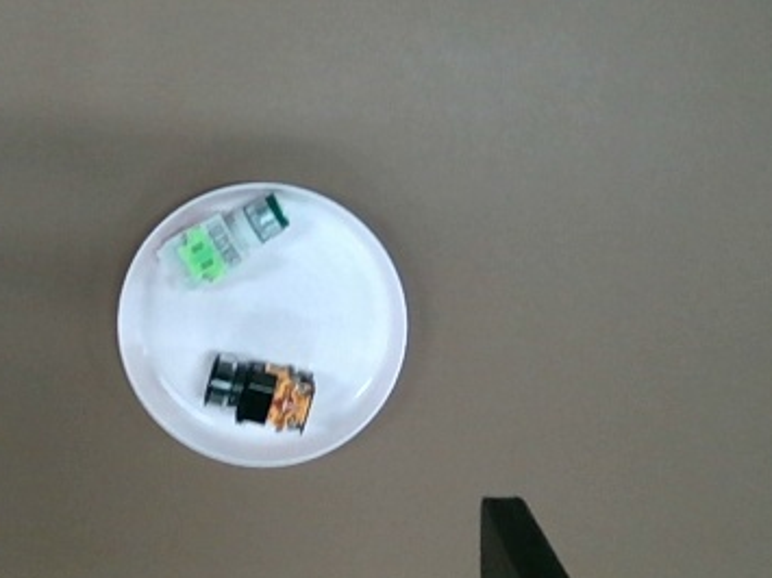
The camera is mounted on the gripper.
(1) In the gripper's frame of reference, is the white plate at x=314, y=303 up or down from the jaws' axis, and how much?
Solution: 4.6 cm down
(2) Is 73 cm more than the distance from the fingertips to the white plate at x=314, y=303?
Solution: yes
